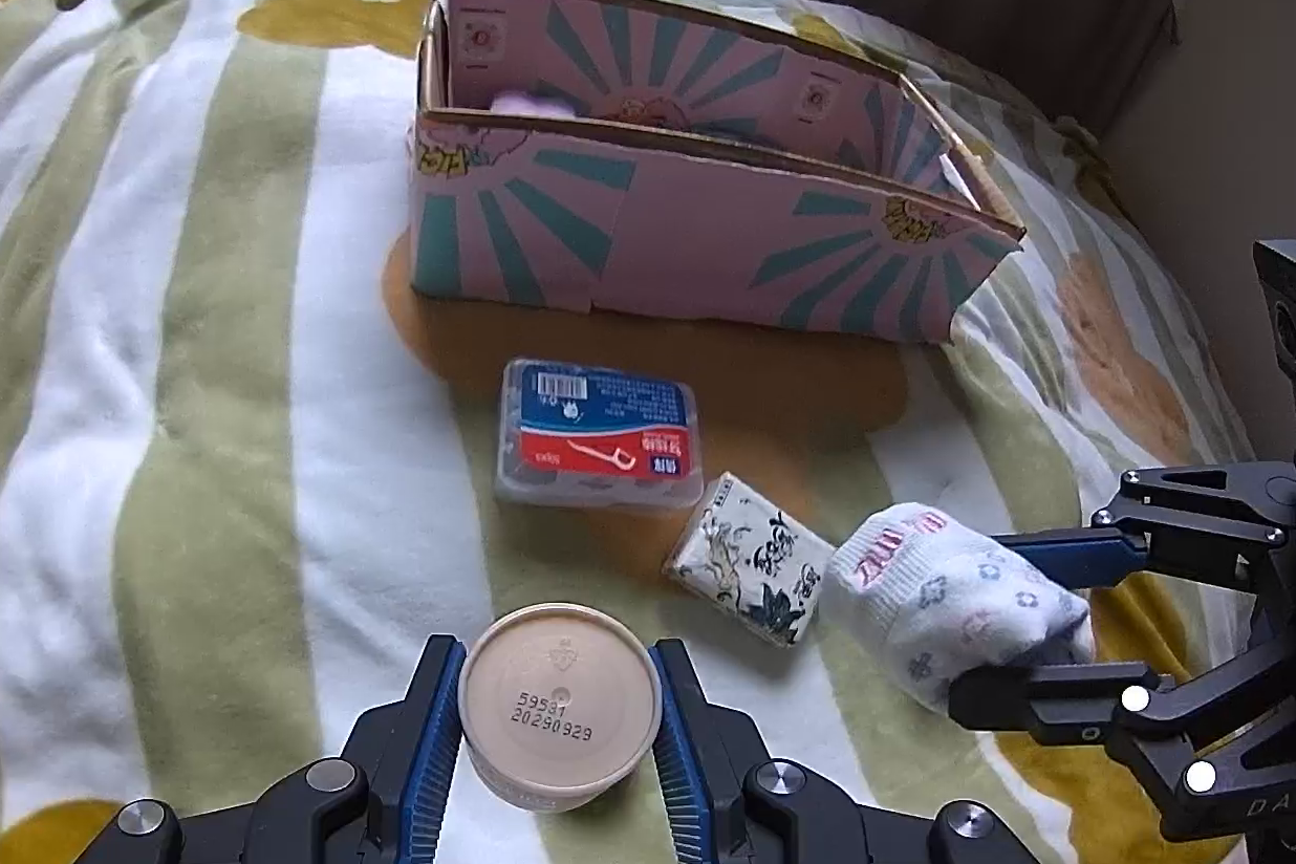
- Suppose we store range-from-camera for the printed tissue pack and the round beige jar. Which gets the maximum of the two ranges, the round beige jar or the printed tissue pack?
= the printed tissue pack
- Would the round beige jar take up less of the picture if it were relocated to the printed tissue pack's position?
= yes
